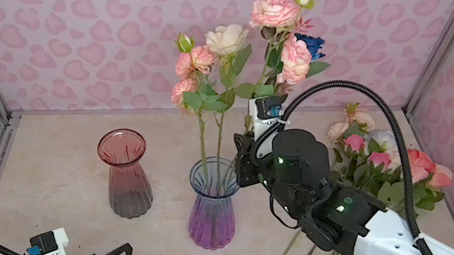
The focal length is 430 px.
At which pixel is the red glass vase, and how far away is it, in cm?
(130, 195), 93.9 cm
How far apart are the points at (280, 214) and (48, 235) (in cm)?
57.3
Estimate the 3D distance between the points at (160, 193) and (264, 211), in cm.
25.6
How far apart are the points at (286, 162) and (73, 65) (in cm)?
77.4
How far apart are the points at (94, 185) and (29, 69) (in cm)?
37.3
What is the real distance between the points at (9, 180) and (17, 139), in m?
0.143
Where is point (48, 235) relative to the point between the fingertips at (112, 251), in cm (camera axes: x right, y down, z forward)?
-8.3, -4.7, -9.0
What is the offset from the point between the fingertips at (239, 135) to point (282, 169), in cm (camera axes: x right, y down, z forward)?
3.2, 5.2, -19.5
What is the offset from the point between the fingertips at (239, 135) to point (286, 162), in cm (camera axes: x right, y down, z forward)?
3.4, 4.2, -20.6
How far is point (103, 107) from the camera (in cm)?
125.8
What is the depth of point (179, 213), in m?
1.018
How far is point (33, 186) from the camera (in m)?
1.081
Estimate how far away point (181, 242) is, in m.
0.970
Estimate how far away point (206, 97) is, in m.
0.756
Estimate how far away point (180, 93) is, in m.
0.765
